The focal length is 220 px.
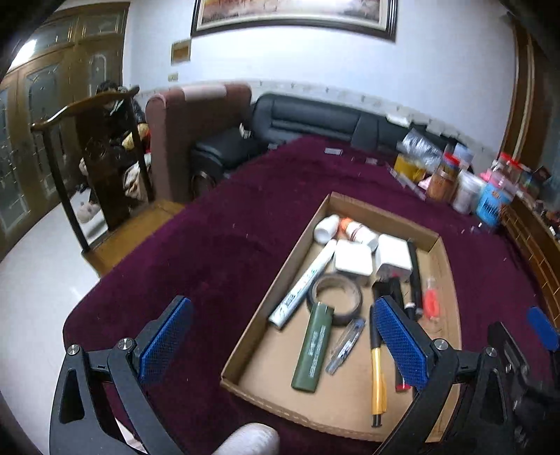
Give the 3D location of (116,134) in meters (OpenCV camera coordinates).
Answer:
(-1.272, -0.786, 1.152)

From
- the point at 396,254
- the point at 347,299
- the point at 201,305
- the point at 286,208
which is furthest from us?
the point at 286,208

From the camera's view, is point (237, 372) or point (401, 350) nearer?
point (401, 350)

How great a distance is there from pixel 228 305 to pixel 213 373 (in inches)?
2.94

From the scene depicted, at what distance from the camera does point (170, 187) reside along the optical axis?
1.23 m

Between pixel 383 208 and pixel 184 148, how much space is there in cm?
125.3

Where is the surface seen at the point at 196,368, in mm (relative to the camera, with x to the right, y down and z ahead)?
(-73, 115, 151)

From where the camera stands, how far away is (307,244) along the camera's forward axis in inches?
10.75

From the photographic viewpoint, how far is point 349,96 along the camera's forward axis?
4.529 ft

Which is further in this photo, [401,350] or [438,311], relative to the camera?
[438,311]

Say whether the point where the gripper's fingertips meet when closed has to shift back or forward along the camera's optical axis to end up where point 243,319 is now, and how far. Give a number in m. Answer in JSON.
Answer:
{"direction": "forward", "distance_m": 0.068}

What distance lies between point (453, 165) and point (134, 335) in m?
0.70

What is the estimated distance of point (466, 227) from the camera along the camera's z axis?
39.5 centimetres

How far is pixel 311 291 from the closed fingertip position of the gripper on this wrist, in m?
0.09

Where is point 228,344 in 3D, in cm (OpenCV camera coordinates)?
(-4.8, 9.9, 17.6)

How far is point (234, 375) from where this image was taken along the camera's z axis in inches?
5.63

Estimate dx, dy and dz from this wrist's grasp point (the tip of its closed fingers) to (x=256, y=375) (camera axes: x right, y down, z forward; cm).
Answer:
(-2.1, 8.4, 2.5)

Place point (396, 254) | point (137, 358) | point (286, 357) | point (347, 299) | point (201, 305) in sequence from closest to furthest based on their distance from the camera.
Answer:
point (137, 358)
point (286, 357)
point (201, 305)
point (347, 299)
point (396, 254)

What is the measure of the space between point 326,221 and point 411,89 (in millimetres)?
1694

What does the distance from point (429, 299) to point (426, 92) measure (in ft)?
5.78

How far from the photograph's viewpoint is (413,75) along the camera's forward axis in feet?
3.48

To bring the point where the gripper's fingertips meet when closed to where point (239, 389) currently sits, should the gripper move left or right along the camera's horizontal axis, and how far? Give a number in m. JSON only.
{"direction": "left", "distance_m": 0.028}

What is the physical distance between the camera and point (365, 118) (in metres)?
1.28

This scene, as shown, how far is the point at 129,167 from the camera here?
1274mm

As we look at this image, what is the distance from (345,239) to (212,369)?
0.790 feet

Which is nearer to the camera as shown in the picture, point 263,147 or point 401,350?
point 401,350

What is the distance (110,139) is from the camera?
1165 millimetres
